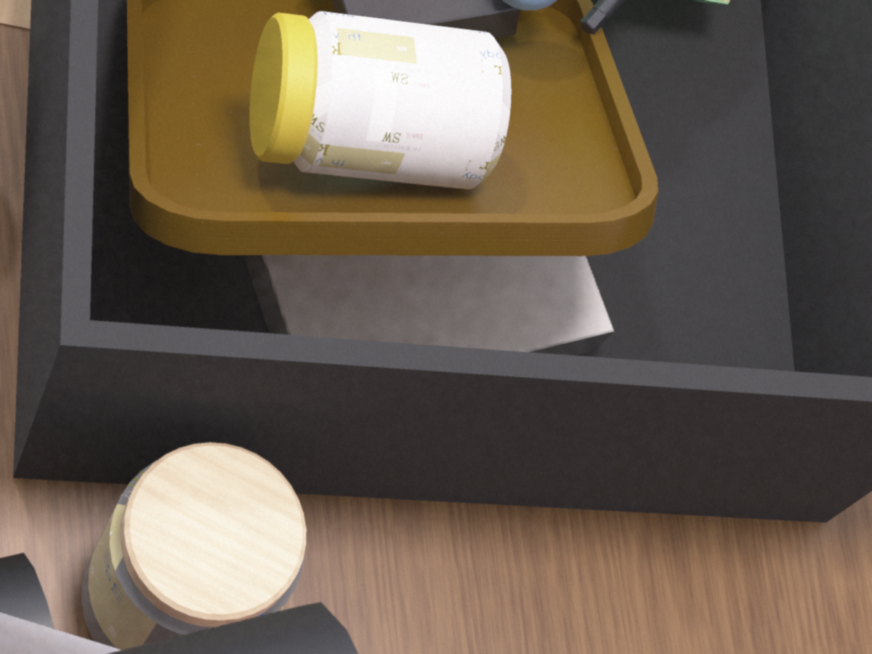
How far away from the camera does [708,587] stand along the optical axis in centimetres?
114.5

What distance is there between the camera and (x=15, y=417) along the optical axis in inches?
42.48

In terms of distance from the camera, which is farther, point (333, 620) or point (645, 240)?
point (645, 240)

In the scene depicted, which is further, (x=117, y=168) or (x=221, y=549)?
(x=117, y=168)

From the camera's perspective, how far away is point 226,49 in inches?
44.43

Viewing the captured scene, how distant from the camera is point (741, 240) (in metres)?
1.217

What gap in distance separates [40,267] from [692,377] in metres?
0.283

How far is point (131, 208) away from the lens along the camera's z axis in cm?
100.6

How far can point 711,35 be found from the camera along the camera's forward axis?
4.128 feet

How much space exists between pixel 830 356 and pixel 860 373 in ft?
0.119

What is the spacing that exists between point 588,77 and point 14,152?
277 mm

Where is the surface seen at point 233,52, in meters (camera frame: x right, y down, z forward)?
(-0.096, -0.131, 1.127)

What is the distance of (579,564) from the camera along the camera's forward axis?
1.131 m

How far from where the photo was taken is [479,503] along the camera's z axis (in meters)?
1.129

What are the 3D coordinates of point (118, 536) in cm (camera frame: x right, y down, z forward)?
(-13.1, 8.6, 97.4)

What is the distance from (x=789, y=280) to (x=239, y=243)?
13.72 inches

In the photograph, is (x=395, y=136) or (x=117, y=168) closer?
(x=395, y=136)
